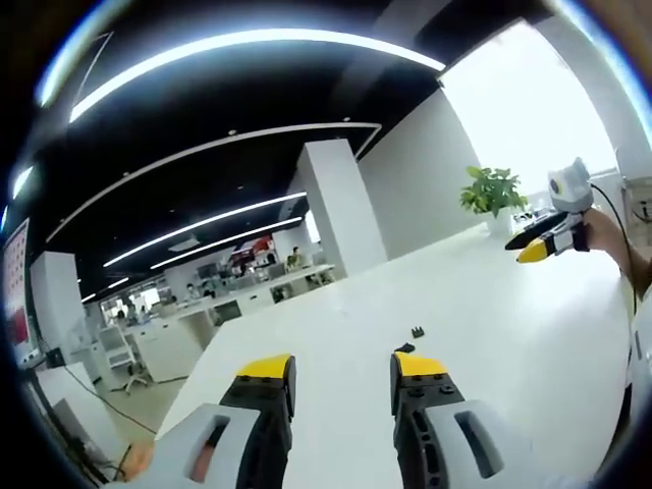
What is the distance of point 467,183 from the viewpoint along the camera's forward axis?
7.275ft

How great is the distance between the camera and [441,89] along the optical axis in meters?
1.932

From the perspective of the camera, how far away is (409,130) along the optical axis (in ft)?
8.861

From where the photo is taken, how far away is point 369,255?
3.213 meters

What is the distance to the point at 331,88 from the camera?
6.622 ft

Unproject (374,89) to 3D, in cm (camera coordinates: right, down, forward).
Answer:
(50.6, -215.4, 213.6)

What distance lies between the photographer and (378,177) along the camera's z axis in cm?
365.8

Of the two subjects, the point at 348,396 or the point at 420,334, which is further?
the point at 420,334

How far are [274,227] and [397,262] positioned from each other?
4.364 meters

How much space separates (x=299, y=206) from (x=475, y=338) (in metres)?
5.042

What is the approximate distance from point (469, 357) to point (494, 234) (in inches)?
36.49

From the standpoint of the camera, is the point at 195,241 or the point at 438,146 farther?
the point at 195,241

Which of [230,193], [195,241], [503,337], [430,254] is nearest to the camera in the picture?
[503,337]

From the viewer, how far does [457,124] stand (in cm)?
200.6

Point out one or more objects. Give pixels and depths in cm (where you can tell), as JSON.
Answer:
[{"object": "white pillar", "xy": [341, 209], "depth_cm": 314.0}, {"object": "white table", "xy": [530, 336]}, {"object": "potted plant", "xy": [492, 191], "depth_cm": 80.7}]

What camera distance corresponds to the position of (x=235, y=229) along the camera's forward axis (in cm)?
476.2

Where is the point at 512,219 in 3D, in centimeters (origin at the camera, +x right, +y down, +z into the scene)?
(118.5, -24.6, 106.3)

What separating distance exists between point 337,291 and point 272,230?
4498 mm
